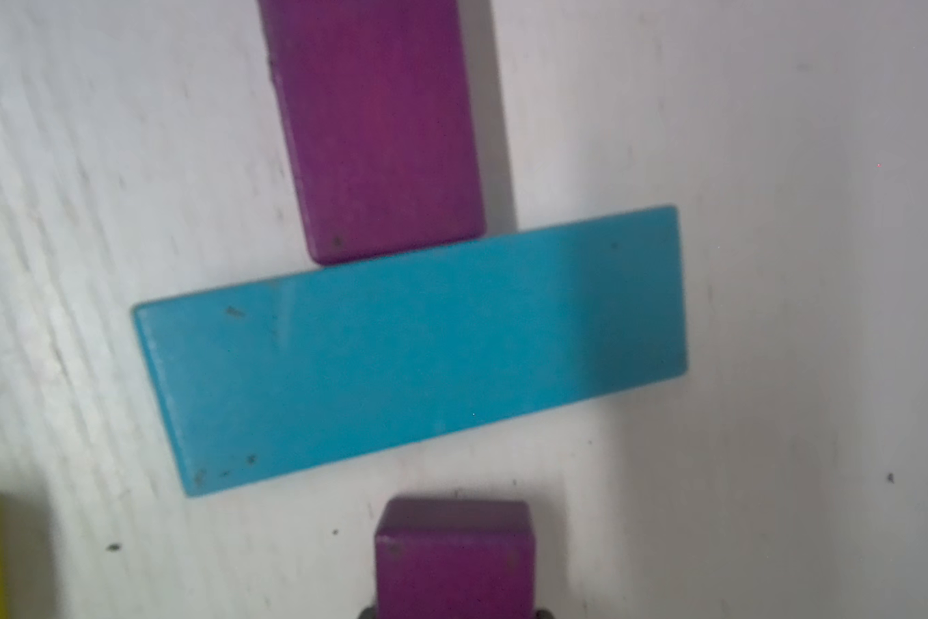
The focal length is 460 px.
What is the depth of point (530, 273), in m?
0.08
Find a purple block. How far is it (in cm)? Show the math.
Pixel: (362, 25)
Edge pixels: (281, 116), (467, 84)
Apparent size = √((467 - 281)² + (116 - 84)²) = 189 px
Physical size ≈ 2.9 cm
Distance from the camera = focal length × physical size / apparent size = 460 × 2.9 / 189 = 7.1 cm
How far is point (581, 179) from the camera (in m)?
0.09
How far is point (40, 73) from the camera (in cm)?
7.4
